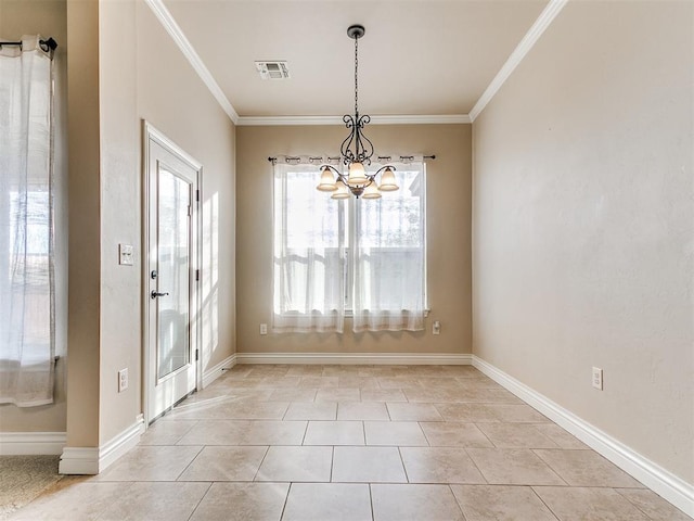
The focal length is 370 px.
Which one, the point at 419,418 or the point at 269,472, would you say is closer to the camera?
the point at 269,472

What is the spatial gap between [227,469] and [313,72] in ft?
11.0

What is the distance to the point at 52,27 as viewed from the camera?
231 cm

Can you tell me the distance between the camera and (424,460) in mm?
2162

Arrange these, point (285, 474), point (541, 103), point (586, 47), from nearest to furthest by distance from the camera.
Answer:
point (285, 474)
point (586, 47)
point (541, 103)

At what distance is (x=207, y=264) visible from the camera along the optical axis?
12.3 ft

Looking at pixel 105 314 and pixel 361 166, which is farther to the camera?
pixel 361 166

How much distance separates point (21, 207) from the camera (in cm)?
221

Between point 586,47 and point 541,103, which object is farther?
point 541,103

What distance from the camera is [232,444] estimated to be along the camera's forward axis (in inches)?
93.7

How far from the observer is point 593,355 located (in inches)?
91.2

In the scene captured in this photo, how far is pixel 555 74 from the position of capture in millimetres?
2770

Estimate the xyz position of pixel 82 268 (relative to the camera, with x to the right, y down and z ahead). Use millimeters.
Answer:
(-1470, 45, 2082)

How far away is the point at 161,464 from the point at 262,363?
7.97ft

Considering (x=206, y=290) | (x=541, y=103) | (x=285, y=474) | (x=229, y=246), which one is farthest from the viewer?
(x=229, y=246)

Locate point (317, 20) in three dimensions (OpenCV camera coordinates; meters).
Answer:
(-0.23, -1.85, 2.88)

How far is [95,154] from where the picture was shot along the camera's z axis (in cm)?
209

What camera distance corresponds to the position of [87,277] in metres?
2.08

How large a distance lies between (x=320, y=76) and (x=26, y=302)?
2995 millimetres

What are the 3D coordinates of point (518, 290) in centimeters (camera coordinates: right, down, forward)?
(154, 27, 335)

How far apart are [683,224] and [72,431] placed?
10.7 feet

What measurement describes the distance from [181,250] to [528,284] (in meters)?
2.98

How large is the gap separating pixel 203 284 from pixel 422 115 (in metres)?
3.21
